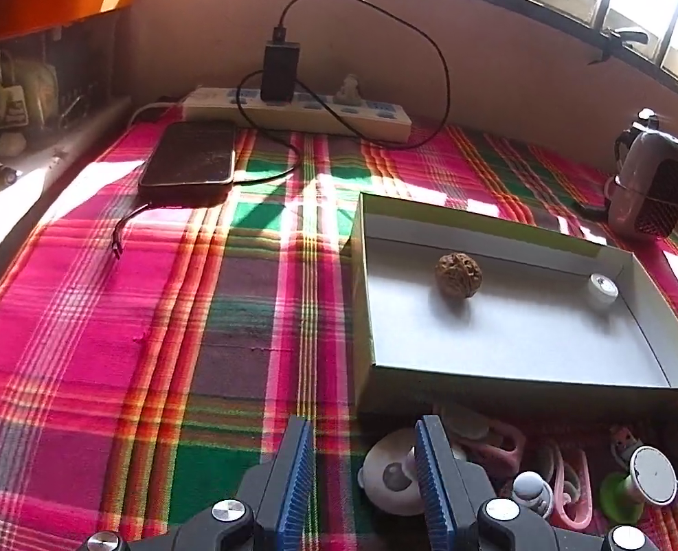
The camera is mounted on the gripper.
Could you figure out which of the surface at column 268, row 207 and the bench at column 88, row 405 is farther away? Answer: The surface at column 268, row 207 is farther.
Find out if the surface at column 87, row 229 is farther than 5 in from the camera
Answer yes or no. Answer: Yes
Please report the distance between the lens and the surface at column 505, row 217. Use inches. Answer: 14.5 in, roughly.
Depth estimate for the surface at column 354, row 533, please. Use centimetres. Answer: It's 14.5 cm away.
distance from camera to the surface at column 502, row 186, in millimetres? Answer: Looks like 430 mm.
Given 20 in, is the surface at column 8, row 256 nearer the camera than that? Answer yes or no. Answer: Yes
